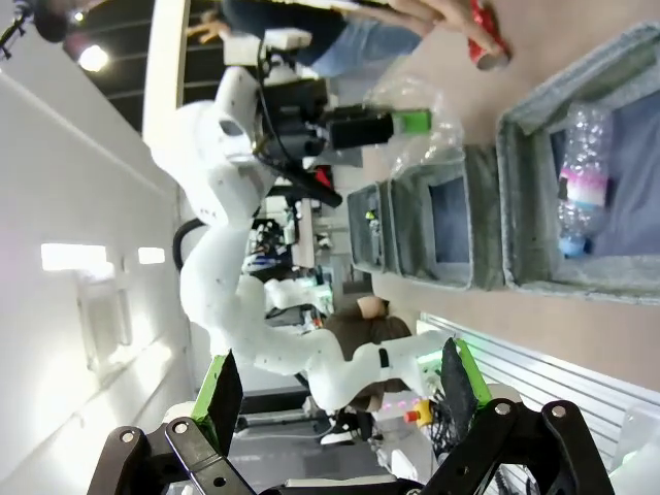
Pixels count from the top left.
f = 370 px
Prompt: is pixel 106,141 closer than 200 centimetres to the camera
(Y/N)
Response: N.

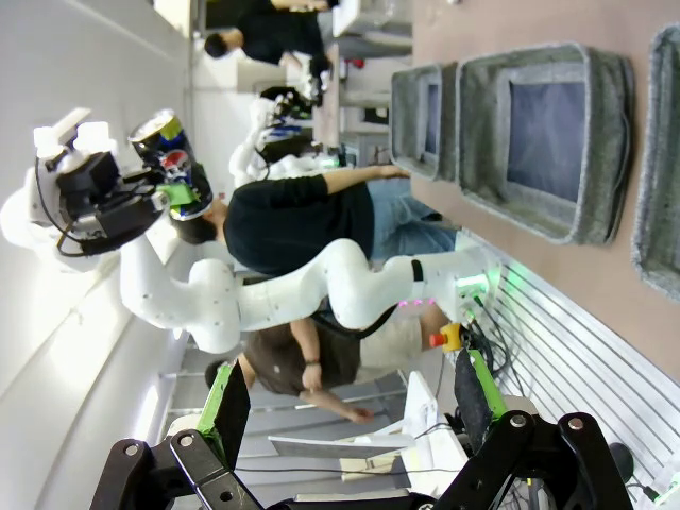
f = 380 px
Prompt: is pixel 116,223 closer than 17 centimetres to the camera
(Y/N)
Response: N.

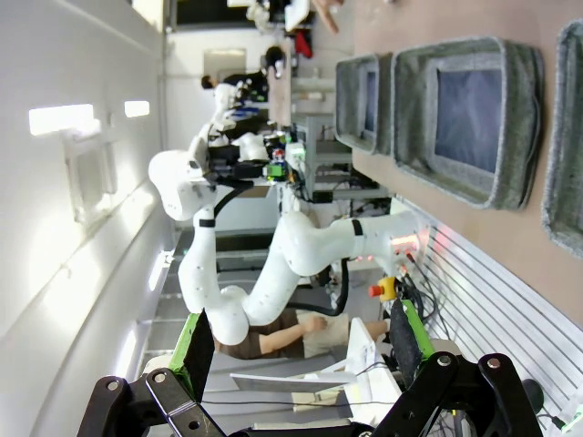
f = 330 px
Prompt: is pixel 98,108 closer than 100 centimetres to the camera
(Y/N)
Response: N.

